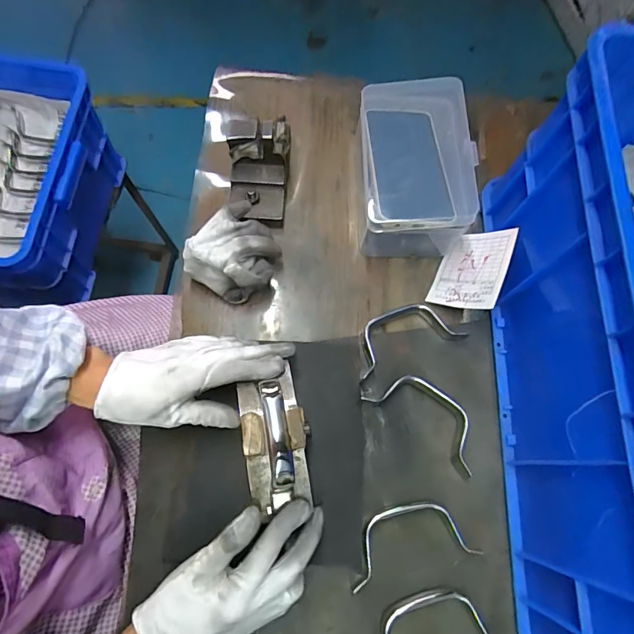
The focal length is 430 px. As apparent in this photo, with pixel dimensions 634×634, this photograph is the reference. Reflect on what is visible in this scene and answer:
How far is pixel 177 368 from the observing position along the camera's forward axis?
0.369m

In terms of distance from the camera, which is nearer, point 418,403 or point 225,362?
point 225,362

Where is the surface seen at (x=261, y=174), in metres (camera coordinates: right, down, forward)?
(-0.063, -0.163, 0.495)

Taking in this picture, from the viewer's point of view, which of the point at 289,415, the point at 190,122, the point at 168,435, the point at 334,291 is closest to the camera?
the point at 289,415

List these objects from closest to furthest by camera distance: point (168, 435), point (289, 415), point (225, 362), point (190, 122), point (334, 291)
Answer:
1. point (289, 415)
2. point (225, 362)
3. point (168, 435)
4. point (334, 291)
5. point (190, 122)

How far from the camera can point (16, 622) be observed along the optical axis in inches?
13.48

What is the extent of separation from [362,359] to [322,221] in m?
0.171

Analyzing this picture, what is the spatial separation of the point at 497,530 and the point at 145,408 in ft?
1.173

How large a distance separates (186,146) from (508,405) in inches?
62.38

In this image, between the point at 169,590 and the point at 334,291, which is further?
the point at 334,291

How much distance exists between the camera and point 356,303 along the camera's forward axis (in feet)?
1.576

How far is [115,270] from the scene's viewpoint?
4.271 ft

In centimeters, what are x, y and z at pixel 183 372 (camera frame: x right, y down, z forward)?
(-11.3, 4.7, 36.7)

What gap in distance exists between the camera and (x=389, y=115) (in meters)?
0.504

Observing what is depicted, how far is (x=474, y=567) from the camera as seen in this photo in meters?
0.407

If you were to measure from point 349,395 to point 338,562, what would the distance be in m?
0.154

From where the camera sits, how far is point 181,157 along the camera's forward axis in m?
1.683

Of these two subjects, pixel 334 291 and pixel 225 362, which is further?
pixel 334 291

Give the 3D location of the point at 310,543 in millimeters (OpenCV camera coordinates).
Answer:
(-6, 191, 366)

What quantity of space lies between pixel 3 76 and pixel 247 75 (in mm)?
430

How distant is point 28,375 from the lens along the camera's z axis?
341 millimetres

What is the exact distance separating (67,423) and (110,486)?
0.075m

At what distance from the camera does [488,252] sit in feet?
1.562
